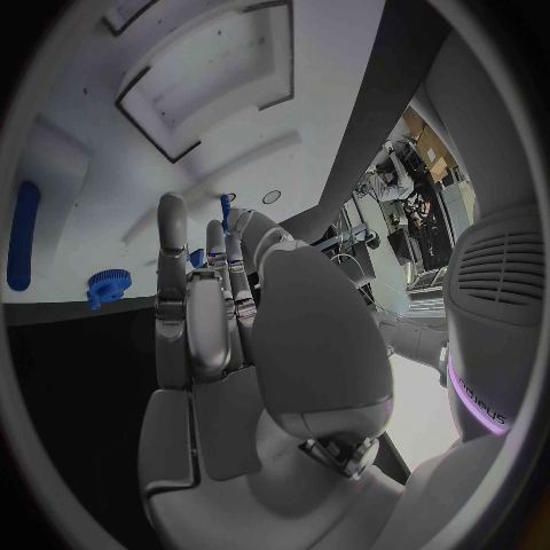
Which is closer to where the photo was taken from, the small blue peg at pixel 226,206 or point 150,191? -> Of the small blue peg at pixel 226,206 and point 150,191, the shallower in depth is point 150,191.
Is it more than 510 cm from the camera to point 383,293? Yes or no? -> no
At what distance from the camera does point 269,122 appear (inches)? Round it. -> In camera coordinates, point 269,122 has a depth of 3 in.
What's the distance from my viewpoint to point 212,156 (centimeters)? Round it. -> The camera sees point 212,156 at a depth of 9 cm.
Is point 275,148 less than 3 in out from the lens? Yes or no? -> no
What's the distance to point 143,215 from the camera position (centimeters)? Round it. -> From where the picture was taken, point 143,215 is about 10 cm away.
